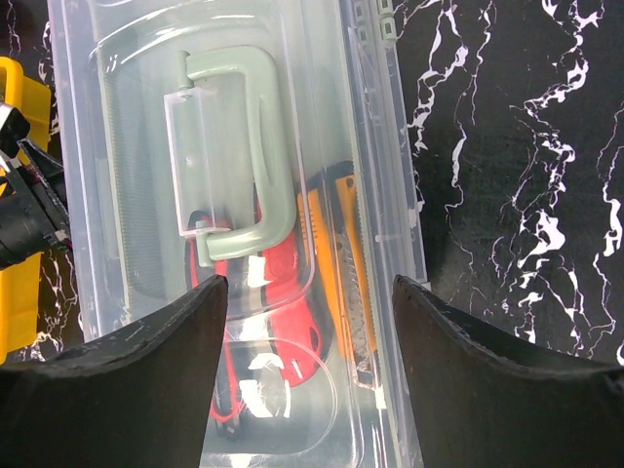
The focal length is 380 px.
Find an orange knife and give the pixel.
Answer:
(340, 262)

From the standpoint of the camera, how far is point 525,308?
0.363 meters

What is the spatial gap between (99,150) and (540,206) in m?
0.371

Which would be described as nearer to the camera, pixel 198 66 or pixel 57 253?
pixel 198 66

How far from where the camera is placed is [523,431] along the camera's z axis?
6.0cm

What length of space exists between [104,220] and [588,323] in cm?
41.2

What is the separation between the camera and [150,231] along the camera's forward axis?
0.240 m

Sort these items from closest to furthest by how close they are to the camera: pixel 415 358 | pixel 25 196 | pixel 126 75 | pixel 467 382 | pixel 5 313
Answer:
1. pixel 467 382
2. pixel 415 358
3. pixel 126 75
4. pixel 25 196
5. pixel 5 313

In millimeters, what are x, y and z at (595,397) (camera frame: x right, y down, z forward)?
(34, 20, 47)

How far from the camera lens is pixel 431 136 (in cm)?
38.3

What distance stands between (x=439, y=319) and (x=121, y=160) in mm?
224

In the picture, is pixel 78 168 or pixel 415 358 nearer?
pixel 415 358

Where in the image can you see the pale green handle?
[255, 147]

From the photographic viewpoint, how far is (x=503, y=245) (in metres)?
0.367

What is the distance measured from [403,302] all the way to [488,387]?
0.064 meters

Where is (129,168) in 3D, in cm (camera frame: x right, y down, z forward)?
(-11.9, -4.4, 24.1)

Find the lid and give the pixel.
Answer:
(136,127)

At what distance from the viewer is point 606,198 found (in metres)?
0.345

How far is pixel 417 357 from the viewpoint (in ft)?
0.372

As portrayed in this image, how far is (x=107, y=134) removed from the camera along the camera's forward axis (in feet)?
0.792
